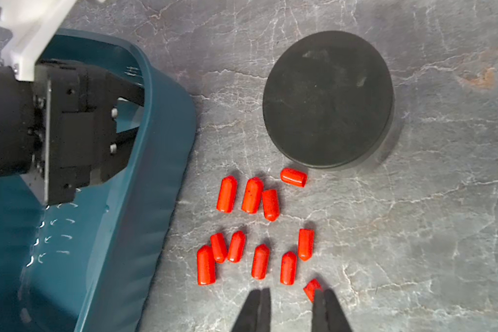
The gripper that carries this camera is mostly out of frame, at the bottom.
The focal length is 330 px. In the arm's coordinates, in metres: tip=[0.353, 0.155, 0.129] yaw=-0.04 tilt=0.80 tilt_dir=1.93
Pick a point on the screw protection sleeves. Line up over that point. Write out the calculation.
Screw protection sleeves: at (260, 260)
Going straight down, the gripper lands at: (359, 262)
Error right in the image ≈ -0.064 m
Error up in the image ≈ -0.002 m
Image right, in the arm's axes = (cos(yaw), sin(yaw)) = (cos(-0.04), sin(-0.04)) = (0.999, -0.040)
Image up, in the arm's axes = (-sin(yaw), cos(yaw)) = (0.040, 0.999)
Move = error right * image right + error up * image up = -0.064 * (0.999, -0.040) + (-0.002) * (0.040, 0.999) = (-0.064, 0.001) m
New position = tip + move = (0.353, 0.155) + (-0.064, 0.001) = (0.289, 0.156) m
Distance to move = sqrt((-0.064)^2 + 0.001^2) = 0.064 m
Lined up already (within 0.02 m)? 0.064 >= 0.02, so no
